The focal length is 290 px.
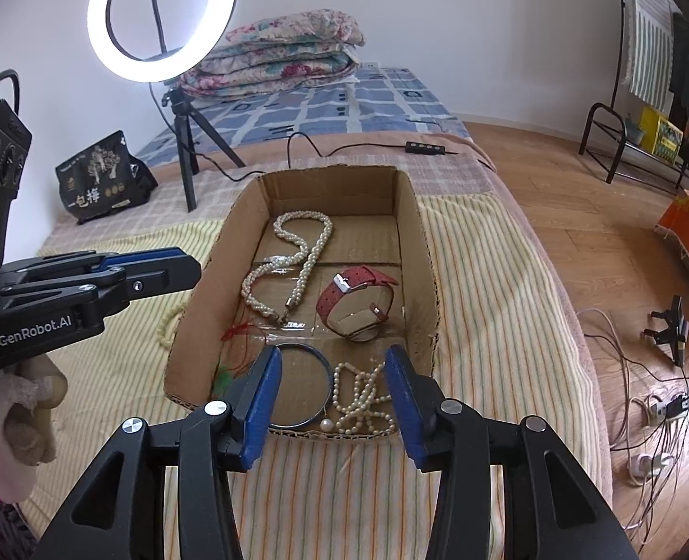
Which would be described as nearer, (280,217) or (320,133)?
(280,217)

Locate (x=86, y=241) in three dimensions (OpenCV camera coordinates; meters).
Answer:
(-0.484, -0.072, 0.385)

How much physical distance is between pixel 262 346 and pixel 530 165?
1.375m

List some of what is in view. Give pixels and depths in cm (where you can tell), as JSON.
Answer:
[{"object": "tripod", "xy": [183, 151], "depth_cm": 36.8}, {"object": "small pearl strand", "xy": [362, 402]}, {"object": "black bag", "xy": [98, 180], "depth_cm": 38.9}, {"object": "thin metal bangle", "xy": [320, 374]}, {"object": "pale bead bracelet", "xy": [165, 326]}, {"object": "shallow cardboard box", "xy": [417, 227], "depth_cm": 23.7}]

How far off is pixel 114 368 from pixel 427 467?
31.2 cm

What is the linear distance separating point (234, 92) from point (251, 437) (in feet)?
3.988

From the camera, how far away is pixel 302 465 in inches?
6.84

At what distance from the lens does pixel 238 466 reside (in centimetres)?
6.1

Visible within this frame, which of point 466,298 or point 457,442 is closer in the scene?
point 457,442

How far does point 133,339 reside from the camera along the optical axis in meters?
0.246

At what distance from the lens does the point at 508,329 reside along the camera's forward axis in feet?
0.739

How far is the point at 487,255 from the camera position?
0.919 ft

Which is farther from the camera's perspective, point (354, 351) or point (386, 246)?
point (386, 246)

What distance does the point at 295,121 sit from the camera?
66.2 centimetres

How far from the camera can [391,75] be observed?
1.027m

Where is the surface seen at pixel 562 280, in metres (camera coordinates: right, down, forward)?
(0.615, 0.003, 0.652)

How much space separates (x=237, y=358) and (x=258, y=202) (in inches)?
6.89

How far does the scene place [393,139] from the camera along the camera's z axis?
488 millimetres
